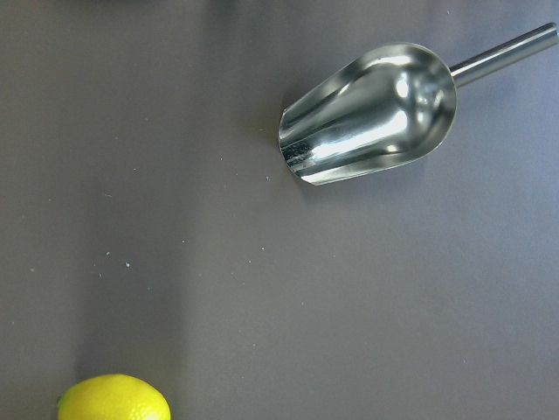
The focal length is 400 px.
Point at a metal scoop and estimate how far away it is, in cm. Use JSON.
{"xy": [383, 111], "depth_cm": 33.9}
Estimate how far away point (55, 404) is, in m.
0.348
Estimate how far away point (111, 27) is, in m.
0.346
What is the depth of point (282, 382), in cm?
36.5
